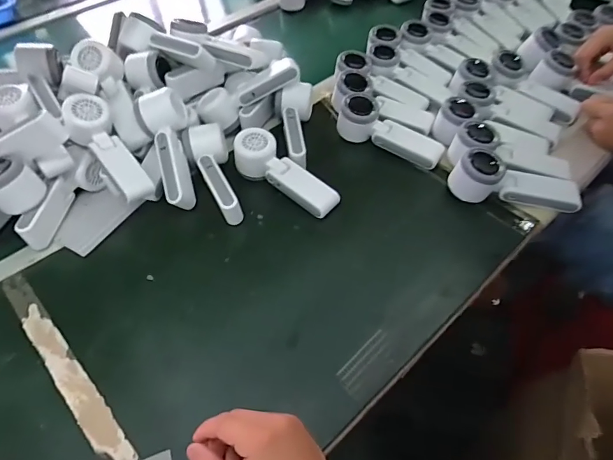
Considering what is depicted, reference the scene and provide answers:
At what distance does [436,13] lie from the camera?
776 millimetres

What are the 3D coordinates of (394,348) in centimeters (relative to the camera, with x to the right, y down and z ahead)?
(9.4, 12.7, 43.4)

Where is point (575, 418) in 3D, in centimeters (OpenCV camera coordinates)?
(35.7, 25.1, 53.1)

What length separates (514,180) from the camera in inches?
21.73

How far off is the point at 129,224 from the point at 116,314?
136 millimetres

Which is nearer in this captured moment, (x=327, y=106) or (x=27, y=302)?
(x=27, y=302)

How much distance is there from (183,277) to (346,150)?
0.331 metres

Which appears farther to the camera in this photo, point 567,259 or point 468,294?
point 567,259

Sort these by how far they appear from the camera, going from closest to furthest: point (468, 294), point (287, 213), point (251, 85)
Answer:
point (468, 294), point (287, 213), point (251, 85)

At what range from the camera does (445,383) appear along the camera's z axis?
98.3 cm

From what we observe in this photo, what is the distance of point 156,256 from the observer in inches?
20.62

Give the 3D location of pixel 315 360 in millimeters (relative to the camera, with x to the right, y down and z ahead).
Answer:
(9, 139, 433)

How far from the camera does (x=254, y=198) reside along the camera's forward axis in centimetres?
58.5

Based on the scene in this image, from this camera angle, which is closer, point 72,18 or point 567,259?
point 567,259

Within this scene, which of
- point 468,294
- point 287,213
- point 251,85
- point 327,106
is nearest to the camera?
point 468,294

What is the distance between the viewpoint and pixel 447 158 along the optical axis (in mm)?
612

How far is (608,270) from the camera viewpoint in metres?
0.647

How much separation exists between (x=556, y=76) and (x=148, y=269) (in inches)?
27.48

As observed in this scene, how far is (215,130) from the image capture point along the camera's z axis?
59.8 cm

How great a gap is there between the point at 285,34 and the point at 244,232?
66.9 cm

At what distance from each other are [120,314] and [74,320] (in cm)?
5.1

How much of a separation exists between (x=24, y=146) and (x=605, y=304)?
95.1 centimetres

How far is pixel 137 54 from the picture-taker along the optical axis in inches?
25.02
